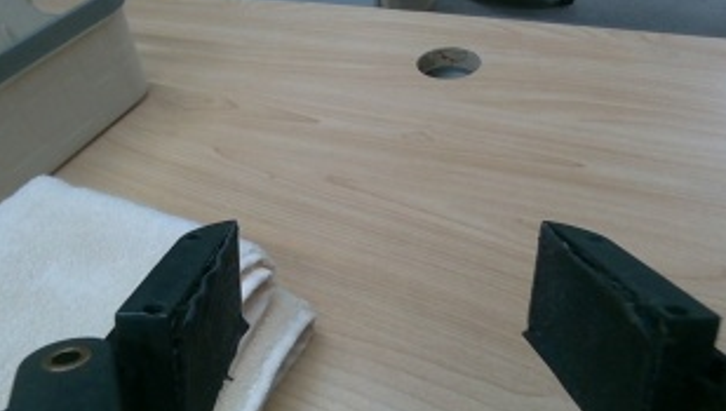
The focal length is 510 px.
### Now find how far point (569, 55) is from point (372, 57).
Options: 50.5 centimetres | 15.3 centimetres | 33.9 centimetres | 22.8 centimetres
15.3 centimetres

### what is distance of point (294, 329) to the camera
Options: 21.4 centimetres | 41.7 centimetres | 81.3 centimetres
21.4 centimetres

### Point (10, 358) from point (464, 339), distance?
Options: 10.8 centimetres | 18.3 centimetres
18.3 centimetres

